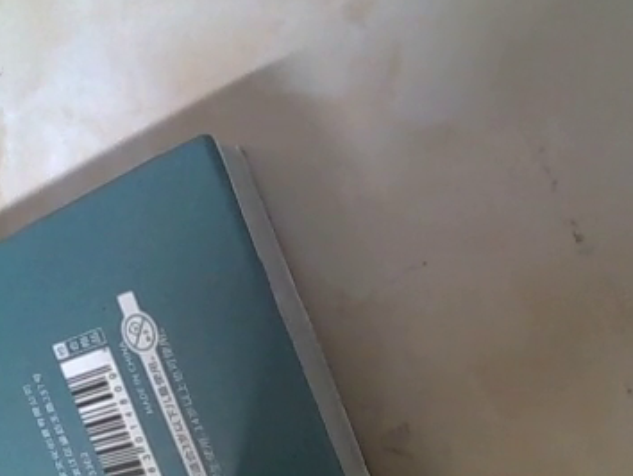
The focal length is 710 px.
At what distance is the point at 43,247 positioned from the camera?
9.7 cm

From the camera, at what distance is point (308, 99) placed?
0.09 metres

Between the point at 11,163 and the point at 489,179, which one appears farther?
the point at 11,163

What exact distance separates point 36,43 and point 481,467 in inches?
3.56

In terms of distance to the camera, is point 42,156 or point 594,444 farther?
point 42,156

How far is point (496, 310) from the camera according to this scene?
0.09m

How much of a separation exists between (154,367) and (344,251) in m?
0.03

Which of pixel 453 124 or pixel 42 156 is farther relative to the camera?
pixel 42 156

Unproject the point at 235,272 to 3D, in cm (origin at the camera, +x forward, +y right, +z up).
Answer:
(8.5, -1.0, -0.4)

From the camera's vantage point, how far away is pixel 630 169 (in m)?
0.08

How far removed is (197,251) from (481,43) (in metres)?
0.04

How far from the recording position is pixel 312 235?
96mm

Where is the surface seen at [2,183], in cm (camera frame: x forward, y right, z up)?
(11.9, -5.3, 0.9)

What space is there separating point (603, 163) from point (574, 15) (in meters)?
0.02

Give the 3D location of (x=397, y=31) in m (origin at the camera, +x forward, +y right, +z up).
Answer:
(0.086, 0.010, 0.025)

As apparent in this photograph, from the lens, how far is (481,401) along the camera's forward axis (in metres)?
0.09

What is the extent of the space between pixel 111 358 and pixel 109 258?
0.01m

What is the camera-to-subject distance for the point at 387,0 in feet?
0.28

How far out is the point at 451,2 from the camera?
0.08 metres

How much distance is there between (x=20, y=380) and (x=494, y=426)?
0.07 metres

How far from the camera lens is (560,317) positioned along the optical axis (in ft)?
0.27
